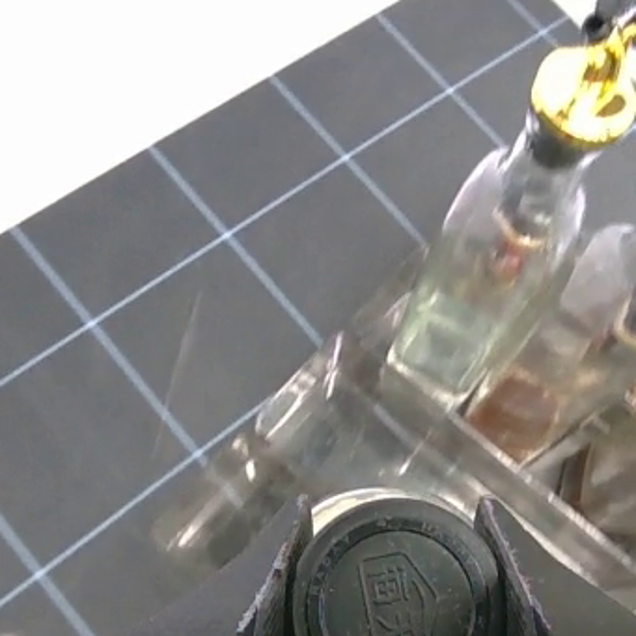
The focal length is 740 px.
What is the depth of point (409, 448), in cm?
46.6
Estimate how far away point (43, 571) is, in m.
0.409
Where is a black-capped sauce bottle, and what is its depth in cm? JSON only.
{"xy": [398, 608], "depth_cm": 10.8}
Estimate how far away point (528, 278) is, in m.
0.305
